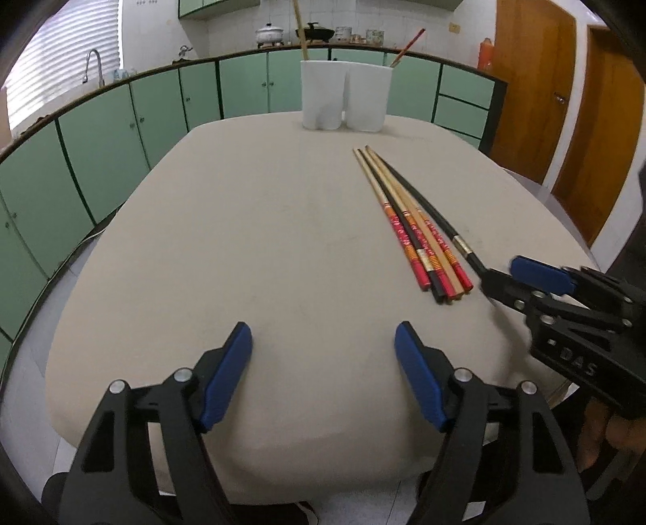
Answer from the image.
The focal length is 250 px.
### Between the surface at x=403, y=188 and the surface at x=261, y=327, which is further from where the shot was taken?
surface at x=403, y=188

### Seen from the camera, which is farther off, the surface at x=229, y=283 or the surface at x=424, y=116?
surface at x=424, y=116

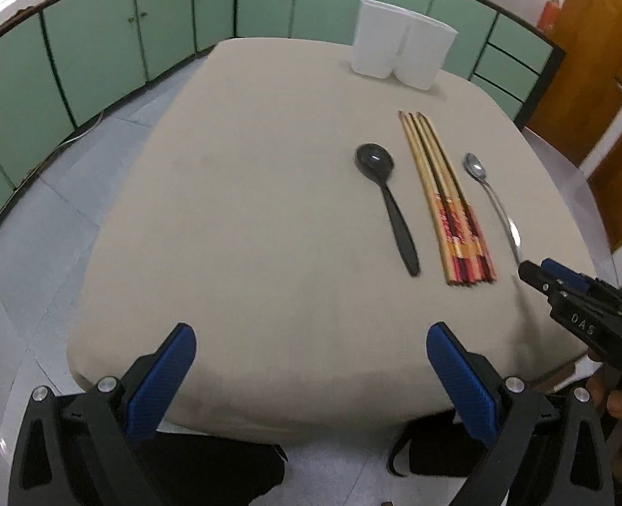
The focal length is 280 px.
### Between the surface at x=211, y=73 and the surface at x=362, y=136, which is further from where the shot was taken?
surface at x=211, y=73

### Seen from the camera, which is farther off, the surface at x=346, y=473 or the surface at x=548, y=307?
surface at x=346, y=473

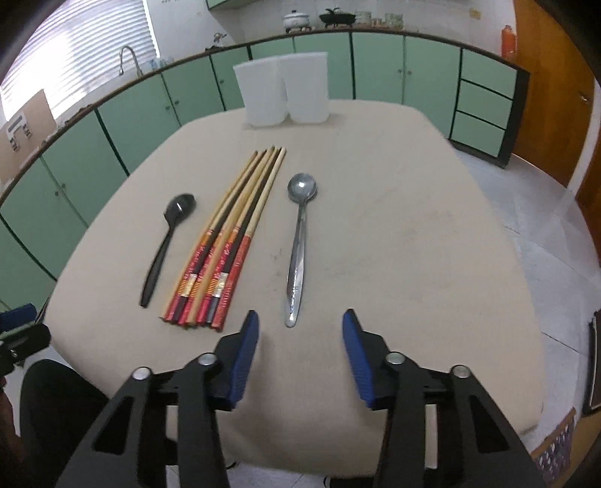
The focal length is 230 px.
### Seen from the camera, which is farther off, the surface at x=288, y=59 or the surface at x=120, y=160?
surface at x=120, y=160

